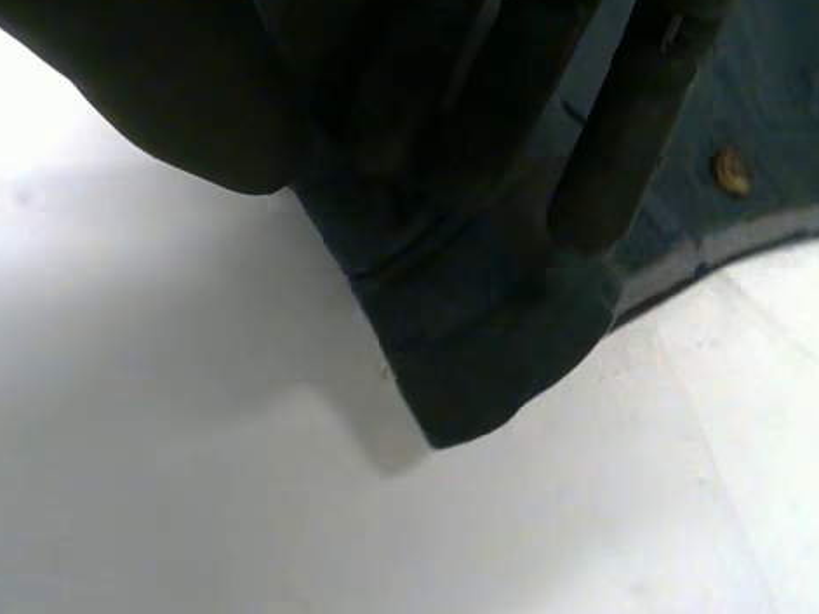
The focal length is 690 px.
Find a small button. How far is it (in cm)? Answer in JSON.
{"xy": [729, 169], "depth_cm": 27.6}
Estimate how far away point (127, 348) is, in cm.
15.6
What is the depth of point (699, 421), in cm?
22.0
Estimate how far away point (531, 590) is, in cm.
17.3
